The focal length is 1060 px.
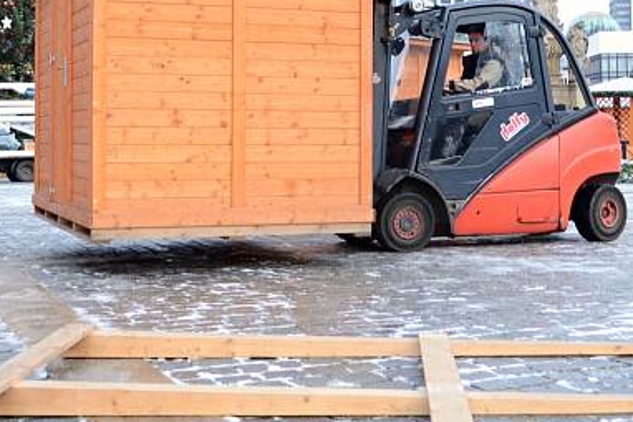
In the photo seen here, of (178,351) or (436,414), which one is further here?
(178,351)

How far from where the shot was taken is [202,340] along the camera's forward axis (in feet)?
18.3

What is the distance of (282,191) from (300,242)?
2.84 meters

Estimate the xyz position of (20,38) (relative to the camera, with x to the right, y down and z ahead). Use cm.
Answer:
(-1069, -621, 3728)

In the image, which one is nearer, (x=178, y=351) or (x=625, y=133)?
(x=178, y=351)

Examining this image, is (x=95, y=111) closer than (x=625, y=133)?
Yes

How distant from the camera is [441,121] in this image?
10.9 m

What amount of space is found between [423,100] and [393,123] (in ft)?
1.33

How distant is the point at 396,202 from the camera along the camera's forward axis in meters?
10.9

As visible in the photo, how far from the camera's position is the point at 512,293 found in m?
8.14

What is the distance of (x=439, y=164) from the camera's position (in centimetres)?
1096

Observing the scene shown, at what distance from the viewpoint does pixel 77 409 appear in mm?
4393

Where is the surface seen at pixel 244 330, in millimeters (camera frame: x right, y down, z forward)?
(-447, 731, 6567)

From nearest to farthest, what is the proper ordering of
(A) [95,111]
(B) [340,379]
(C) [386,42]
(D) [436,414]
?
1. (D) [436,414]
2. (B) [340,379]
3. (A) [95,111]
4. (C) [386,42]

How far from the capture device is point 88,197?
29.0ft

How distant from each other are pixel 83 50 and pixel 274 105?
1758 mm

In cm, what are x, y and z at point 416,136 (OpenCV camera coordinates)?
(102, -76, 1082)

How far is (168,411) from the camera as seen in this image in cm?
440

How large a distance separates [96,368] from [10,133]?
2792 centimetres

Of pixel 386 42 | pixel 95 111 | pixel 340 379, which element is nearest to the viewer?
pixel 340 379

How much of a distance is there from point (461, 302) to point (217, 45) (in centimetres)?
313

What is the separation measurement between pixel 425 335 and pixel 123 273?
4.59 meters

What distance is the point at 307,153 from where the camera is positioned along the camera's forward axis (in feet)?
31.4
